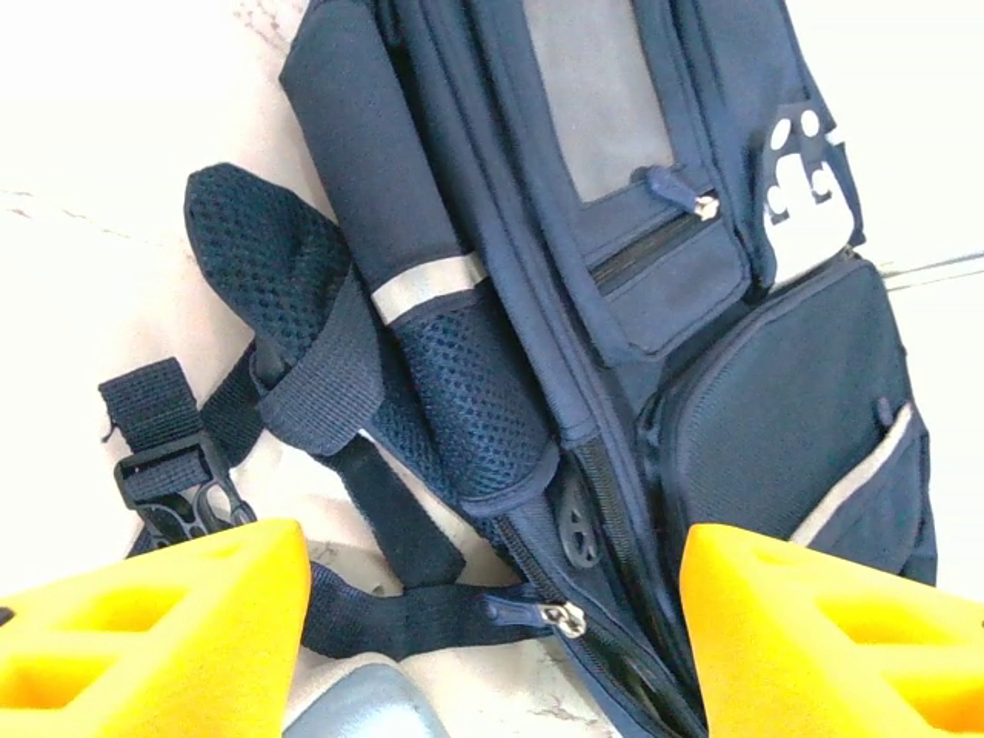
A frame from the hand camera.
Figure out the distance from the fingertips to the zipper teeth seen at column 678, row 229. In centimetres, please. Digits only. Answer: 21.1
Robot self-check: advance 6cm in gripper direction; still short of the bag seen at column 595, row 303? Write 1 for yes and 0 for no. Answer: 1
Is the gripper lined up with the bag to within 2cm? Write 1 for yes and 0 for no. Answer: 0
